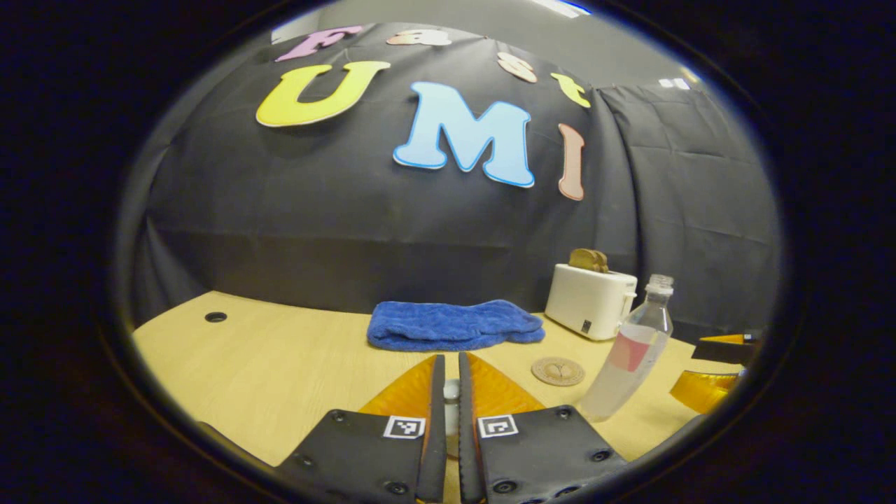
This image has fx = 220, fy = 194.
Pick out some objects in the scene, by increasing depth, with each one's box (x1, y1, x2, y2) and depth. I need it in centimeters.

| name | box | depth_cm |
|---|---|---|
| round wooden coaster | [531, 357, 584, 386] | 28.8 |
| blue towel | [368, 300, 545, 351] | 35.9 |
| white toaster | [545, 264, 637, 340] | 41.3 |
| blue letter M | [393, 82, 535, 188] | 47.5 |

